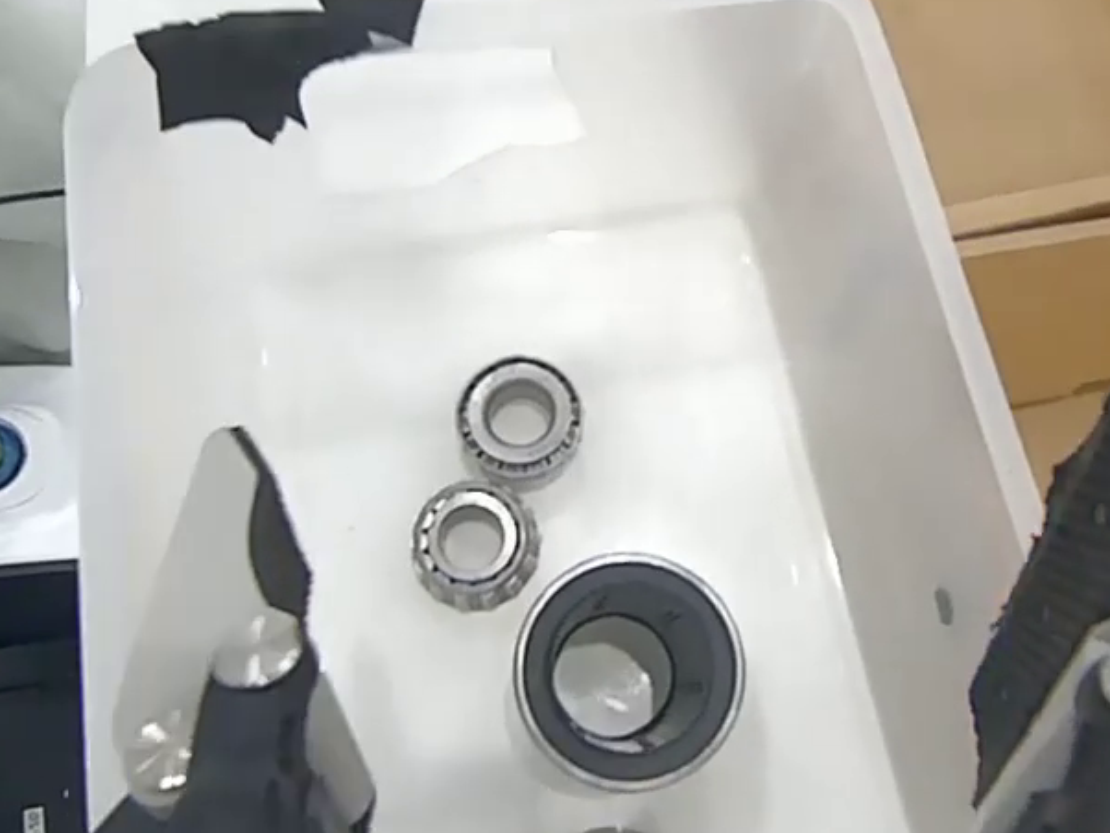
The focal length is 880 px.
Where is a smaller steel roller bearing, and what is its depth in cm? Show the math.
Pixel: (471, 548)
Endpoints: (474, 481), (474, 609)
Size in the image = 609 - 481 = 128 px
Physical size ≈ 3.6 cm
Depth = focal length × physical size / size in the image = 880 × 3.6 / 128 = 24.8 cm
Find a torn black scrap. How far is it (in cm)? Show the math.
Pixel: (240, 61)
Endpoints: (160, 96), (412, 40)
Size in the image = √((412 - 160)² + (96 - 40)²) = 258 px
Physical size ≈ 6.2 cm
Depth = focal length × physical size / size in the image = 880 × 6.2 / 258 = 21.1 cm
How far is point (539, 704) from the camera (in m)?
0.189
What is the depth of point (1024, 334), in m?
0.265
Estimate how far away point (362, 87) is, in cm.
22.1
